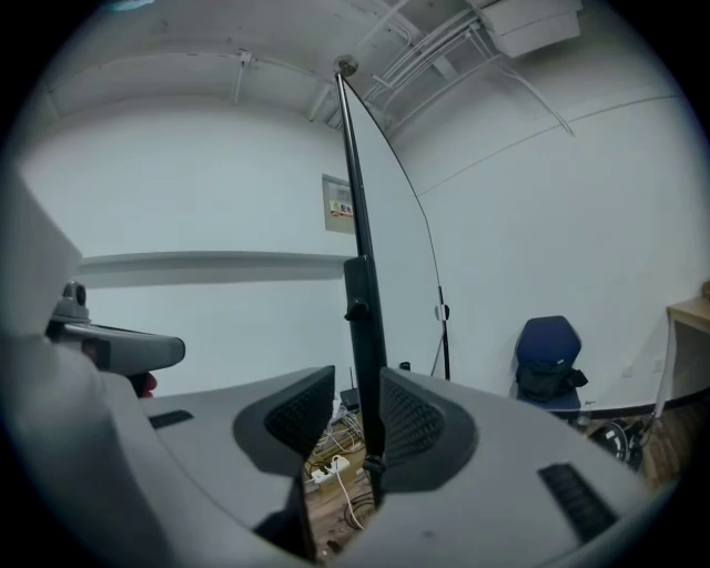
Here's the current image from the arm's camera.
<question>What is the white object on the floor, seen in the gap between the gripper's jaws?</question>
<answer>It looks like a white power strip with a cord plugged into it.</answer>
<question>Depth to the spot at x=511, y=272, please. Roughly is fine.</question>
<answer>around 976 millimeters</answer>
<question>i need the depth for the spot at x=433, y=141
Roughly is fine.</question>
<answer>around 1313 millimeters</answer>
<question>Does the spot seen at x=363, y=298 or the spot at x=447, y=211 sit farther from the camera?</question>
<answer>the spot at x=447, y=211</answer>
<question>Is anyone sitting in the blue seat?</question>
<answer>No, nobody is.</answer>
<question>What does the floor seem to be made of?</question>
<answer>Wood or wood-look planks.</answer>
